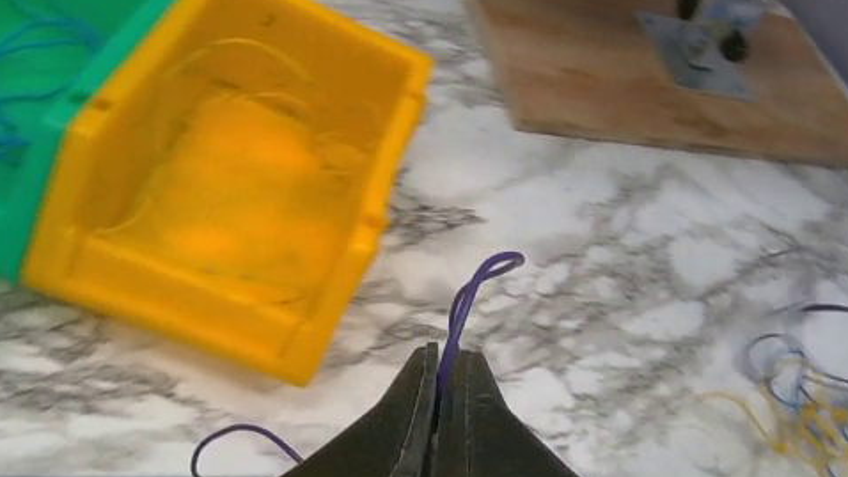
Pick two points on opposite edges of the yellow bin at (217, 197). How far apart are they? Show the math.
Actual span ≈ 12.2 cm
Opposite edges: (86, 106), (386, 215)
Apparent span = √((386 - 86)² + (215 - 106)²) = 319 px
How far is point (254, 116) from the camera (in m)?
0.393
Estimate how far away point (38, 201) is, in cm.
26.0
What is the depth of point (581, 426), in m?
0.376
